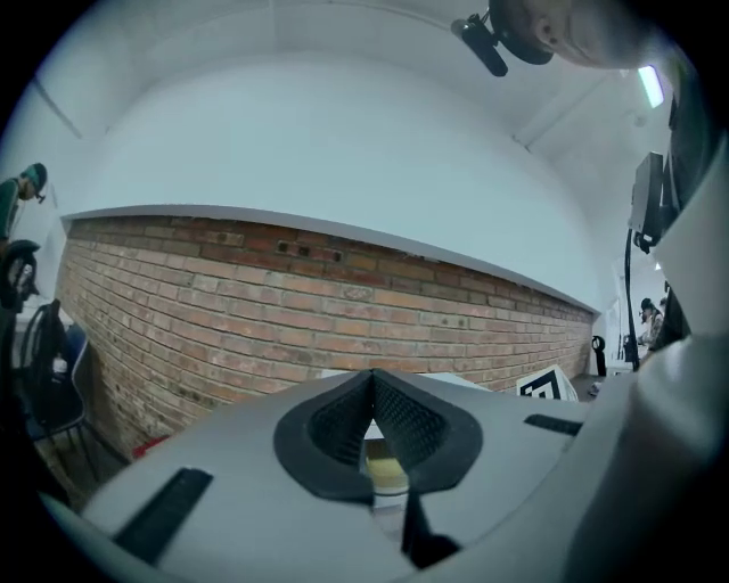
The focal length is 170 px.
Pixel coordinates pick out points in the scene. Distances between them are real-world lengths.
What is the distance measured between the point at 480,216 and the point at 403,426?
0.795m

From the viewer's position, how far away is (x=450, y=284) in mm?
687

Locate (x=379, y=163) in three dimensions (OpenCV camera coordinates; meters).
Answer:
(0.046, -0.458, 0.541)

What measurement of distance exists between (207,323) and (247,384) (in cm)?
25.1

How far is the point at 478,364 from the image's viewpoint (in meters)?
0.661

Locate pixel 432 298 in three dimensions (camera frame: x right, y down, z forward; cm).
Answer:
(25.8, 3.8, 65.7)

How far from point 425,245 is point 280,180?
0.508m

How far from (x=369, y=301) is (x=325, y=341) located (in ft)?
0.669

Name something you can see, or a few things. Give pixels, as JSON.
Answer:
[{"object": "container", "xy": [385, 467]}]

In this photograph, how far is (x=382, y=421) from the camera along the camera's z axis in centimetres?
9.2

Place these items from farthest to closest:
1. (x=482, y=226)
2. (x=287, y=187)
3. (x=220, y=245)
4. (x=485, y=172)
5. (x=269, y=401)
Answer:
(x=485, y=172), (x=482, y=226), (x=220, y=245), (x=287, y=187), (x=269, y=401)

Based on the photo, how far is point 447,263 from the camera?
2.289 feet

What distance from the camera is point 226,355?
1.524 feet

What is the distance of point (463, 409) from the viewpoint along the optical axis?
5.8cm

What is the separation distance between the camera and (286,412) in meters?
0.059

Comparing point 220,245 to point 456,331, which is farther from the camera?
point 456,331

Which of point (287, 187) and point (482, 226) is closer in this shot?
point (287, 187)

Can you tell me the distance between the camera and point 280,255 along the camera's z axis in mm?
560
